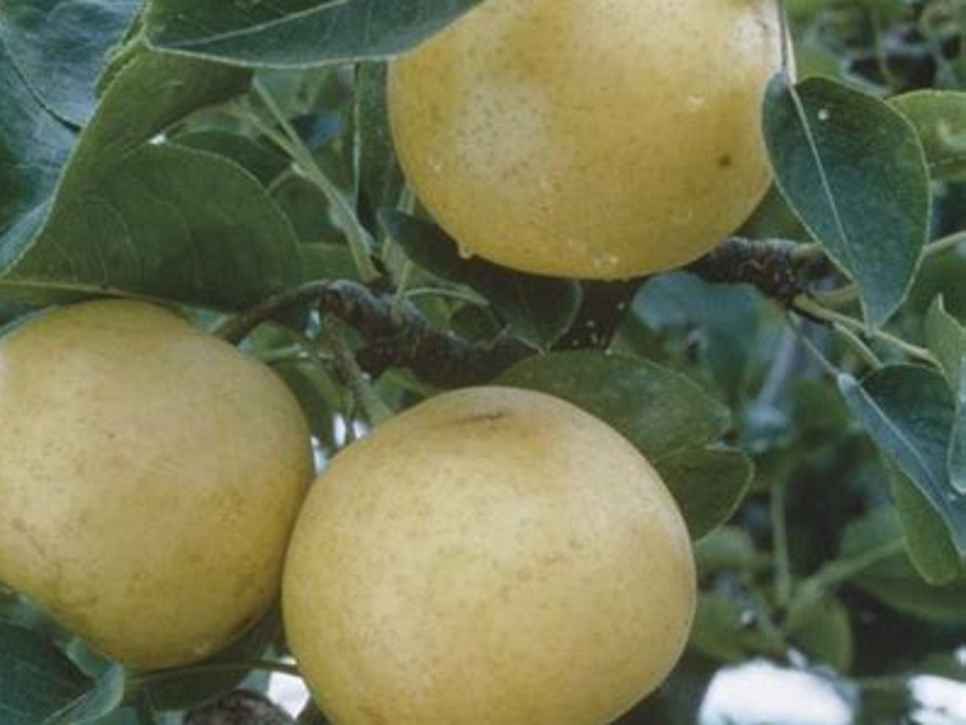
Where along the depth axis is the green leaf @ (125, 200), counting from the camera? A rough figure will do. 62 cm.
Which is further off, the yellow pear @ (487, 585) or the tree branch @ (492, 358)? The tree branch.
